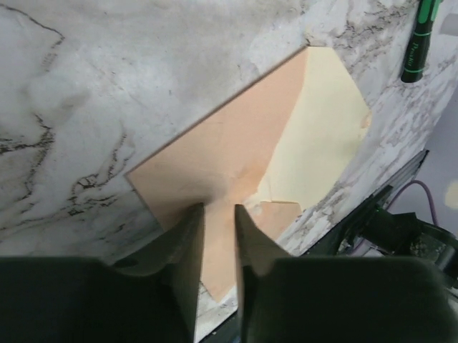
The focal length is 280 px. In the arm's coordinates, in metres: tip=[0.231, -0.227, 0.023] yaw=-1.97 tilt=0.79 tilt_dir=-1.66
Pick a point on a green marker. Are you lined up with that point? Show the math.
Green marker: at (418, 43)
Spot straight below the gripper: (208, 202)
Gap right in the picture ≈ 0.233 m
Gap up in the picture ≈ 0.049 m
Picture right, in the arm's axes = (cos(yaw), sin(yaw)) = (cos(-1.97), sin(-1.97)) = (-0.389, -0.921)
Picture up, in the arm's axes = (-sin(yaw), cos(yaw)) = (0.921, -0.389)
Move = gap right × picture right + gap up × picture up = 0.233 × (-0.389, -0.921) + 0.049 × (0.921, -0.389) = (-0.046, -0.234) m
Goal = tip + move = (0.231, -0.227) + (-0.046, -0.234) = (0.185, -0.461) m
Distance to move = √((-0.046)² + (-0.234)²) = 0.238 m
Lined up (within 0.02 m)? 0.238 ≥ 0.02, so no
